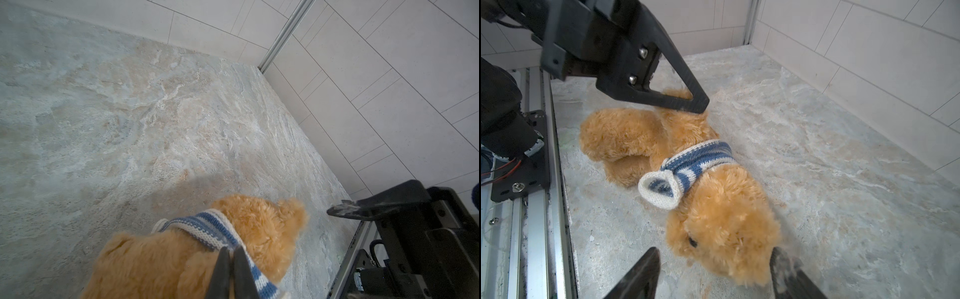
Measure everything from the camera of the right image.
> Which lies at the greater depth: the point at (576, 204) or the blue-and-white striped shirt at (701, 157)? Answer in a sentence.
In this photo, of the point at (576, 204) and the blue-and-white striped shirt at (701, 157), the more distant one is the point at (576, 204).
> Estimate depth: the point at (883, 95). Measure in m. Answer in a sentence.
The range from the camera to the point at (883, 95) is 0.446m.
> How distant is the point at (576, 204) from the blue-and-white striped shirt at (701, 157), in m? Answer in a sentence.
Taking depth into account, the blue-and-white striped shirt at (701, 157) and the point at (576, 204) are 0.258m apart.
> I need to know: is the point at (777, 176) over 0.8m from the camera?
no
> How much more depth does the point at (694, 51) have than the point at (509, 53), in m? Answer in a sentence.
The point at (694, 51) sits deeper in the scene than the point at (509, 53), by 0.238m.
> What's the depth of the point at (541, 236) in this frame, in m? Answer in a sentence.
As far as I can tell, the point at (541, 236) is 0.245m from the camera.
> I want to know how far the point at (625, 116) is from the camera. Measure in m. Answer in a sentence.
The photo places the point at (625, 116) at a depth of 0.193m.
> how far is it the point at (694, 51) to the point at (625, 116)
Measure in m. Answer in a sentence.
The actual distance between the point at (694, 51) and the point at (625, 116) is close to 0.605m.
